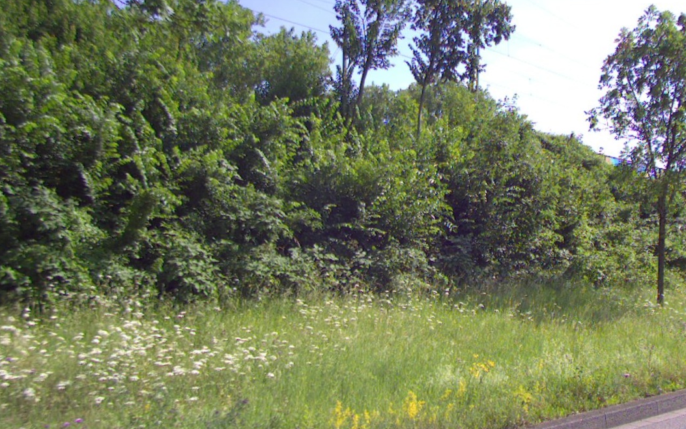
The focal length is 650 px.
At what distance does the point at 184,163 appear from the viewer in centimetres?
1121

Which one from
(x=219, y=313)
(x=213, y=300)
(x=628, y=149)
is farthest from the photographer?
(x=628, y=149)

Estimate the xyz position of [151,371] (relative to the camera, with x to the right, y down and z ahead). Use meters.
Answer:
(-1.69, 1.34, 5.78)

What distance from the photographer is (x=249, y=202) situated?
452 inches

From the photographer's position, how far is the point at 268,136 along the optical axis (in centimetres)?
1386

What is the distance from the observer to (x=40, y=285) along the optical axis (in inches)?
361

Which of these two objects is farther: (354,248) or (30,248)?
(354,248)

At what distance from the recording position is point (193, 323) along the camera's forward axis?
8652 mm

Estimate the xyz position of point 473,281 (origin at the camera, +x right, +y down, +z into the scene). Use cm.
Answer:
(296, 146, 1433)

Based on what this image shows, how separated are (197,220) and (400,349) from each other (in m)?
5.30

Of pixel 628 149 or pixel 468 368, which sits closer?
pixel 468 368

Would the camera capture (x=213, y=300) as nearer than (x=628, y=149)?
Yes

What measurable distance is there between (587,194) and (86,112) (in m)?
14.1

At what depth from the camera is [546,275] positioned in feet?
54.4

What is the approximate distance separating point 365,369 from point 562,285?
1078cm

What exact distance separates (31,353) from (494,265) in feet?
35.3

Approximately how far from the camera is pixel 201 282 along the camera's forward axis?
9230 millimetres

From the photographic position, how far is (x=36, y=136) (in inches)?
497

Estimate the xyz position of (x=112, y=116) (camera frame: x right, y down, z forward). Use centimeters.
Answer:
(-401, -163, 1189)

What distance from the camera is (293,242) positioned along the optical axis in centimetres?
1197

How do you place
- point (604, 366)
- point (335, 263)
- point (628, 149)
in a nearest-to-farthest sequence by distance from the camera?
point (604, 366)
point (335, 263)
point (628, 149)

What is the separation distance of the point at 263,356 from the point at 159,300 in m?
3.18

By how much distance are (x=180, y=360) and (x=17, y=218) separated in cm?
448
